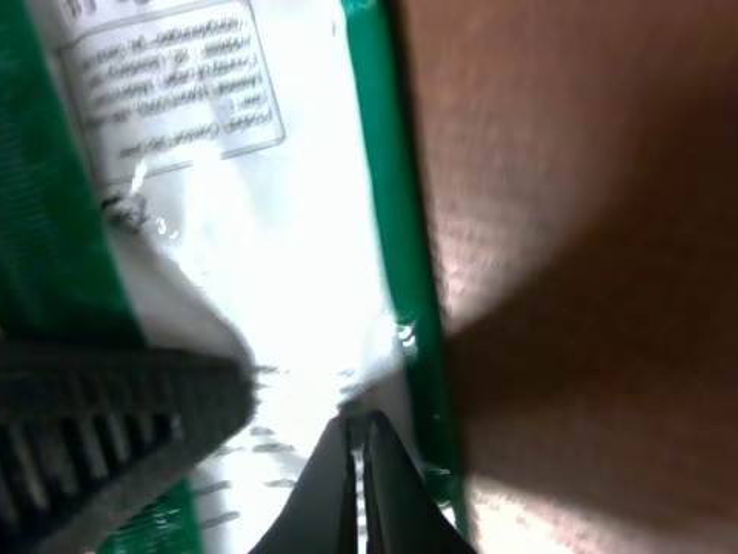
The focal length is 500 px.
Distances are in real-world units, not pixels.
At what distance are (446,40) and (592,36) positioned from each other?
0.02 meters

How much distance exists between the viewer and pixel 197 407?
8.5 cm

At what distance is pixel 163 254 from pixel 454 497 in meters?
0.07

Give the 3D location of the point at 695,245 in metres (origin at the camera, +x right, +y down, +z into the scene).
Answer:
(0.043, -0.004, 0.066)

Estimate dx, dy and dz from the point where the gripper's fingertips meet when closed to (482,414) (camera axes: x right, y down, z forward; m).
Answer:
(0.023, -0.011, -0.008)

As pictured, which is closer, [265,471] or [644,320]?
[644,320]

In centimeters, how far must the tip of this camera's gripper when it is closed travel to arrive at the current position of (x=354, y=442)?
0.8

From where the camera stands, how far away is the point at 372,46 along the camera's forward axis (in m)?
0.07

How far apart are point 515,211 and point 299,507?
51mm

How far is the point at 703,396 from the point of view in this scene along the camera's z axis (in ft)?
0.23

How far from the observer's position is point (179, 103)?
0.08 meters

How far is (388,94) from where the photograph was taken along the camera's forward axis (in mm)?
75

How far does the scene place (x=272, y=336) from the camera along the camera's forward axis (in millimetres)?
86

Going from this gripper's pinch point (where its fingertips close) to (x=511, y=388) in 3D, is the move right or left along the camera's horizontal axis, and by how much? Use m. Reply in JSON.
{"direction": "right", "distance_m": 0.027}

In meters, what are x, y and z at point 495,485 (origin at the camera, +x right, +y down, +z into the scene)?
(0.022, 0.037, 0.089)

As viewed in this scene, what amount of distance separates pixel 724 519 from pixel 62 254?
0.369ft

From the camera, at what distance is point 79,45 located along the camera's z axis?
0.08 meters

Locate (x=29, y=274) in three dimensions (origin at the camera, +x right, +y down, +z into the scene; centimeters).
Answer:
(-6.0, 0.0, 8.6)

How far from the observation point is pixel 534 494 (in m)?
0.09

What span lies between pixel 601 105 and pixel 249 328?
0.209ft

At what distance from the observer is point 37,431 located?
0.239 feet
